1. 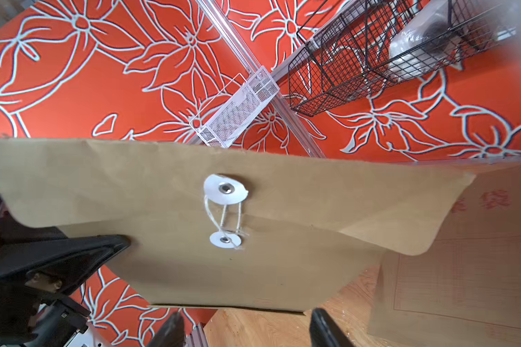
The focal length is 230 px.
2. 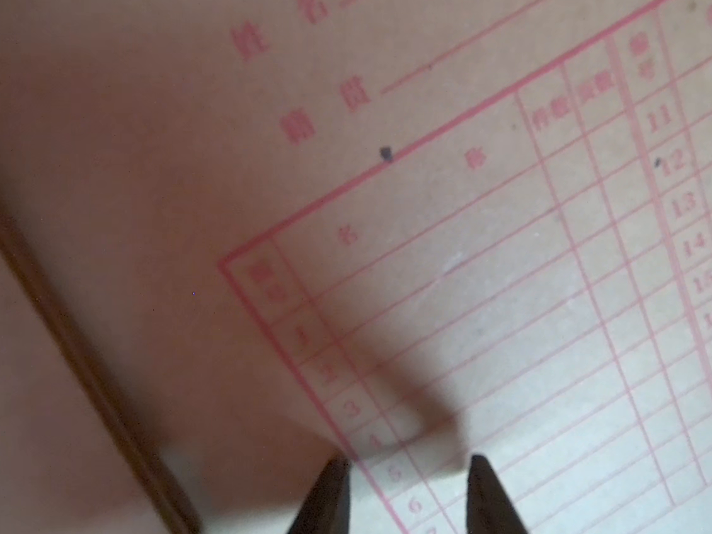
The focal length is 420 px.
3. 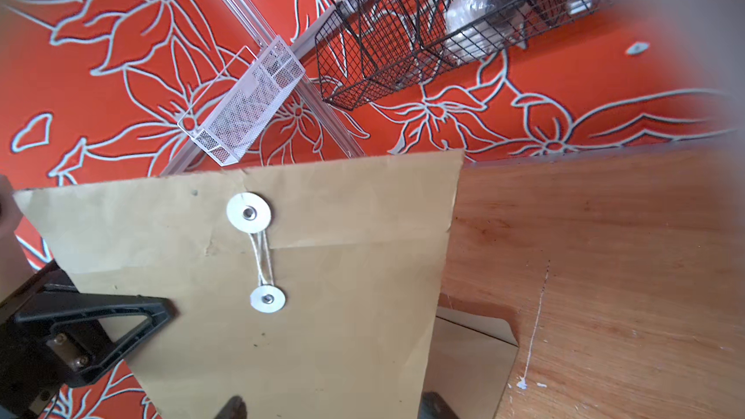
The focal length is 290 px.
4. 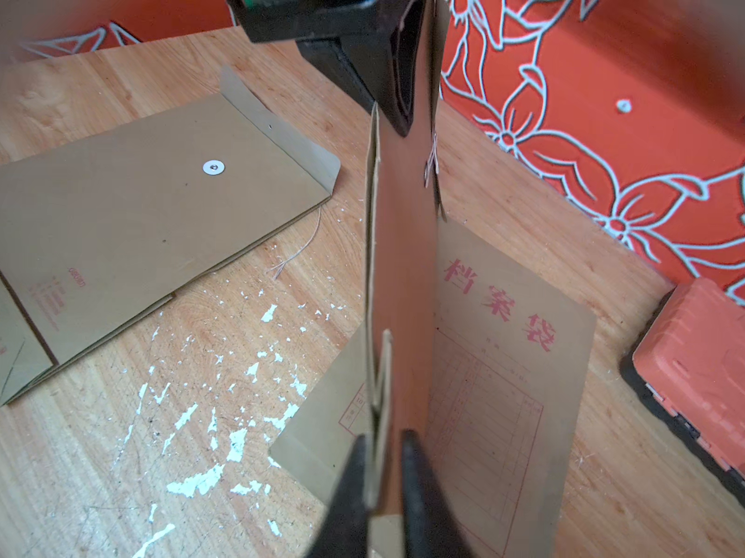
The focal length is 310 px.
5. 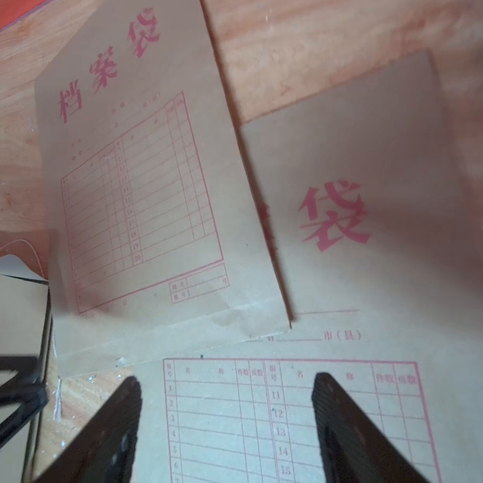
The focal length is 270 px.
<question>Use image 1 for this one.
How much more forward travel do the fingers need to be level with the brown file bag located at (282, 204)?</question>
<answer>Estimated 45 mm.</answer>
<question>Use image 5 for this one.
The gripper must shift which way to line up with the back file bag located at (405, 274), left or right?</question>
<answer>The answer is right.</answer>
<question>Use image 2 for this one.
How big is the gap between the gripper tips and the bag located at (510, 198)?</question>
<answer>I'd put it at 63 mm.</answer>
